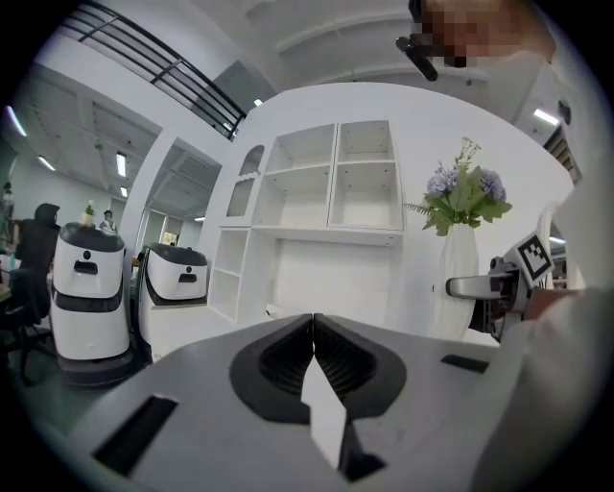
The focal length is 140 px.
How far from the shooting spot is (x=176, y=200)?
77.6cm

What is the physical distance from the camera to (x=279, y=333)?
77 millimetres

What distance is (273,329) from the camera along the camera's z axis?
82 millimetres
